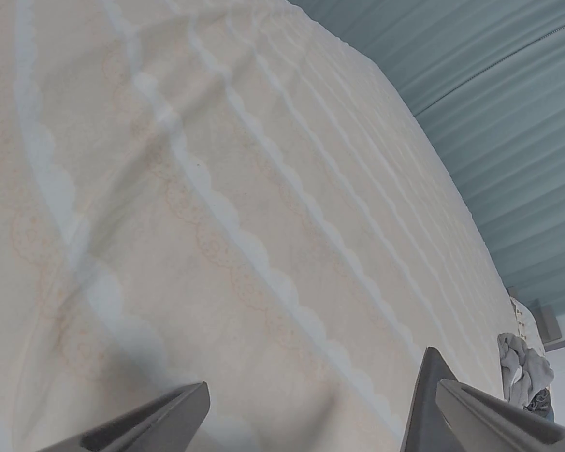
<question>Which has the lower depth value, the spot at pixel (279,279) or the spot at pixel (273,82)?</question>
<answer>The spot at pixel (279,279)</answer>
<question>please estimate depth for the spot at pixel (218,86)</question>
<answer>0.20 m</answer>
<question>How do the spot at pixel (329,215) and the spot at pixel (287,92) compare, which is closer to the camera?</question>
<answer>The spot at pixel (329,215)</answer>
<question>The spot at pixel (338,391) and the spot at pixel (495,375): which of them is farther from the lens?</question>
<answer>The spot at pixel (495,375)</answer>
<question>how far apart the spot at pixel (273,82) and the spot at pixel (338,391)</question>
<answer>0.29 m</answer>
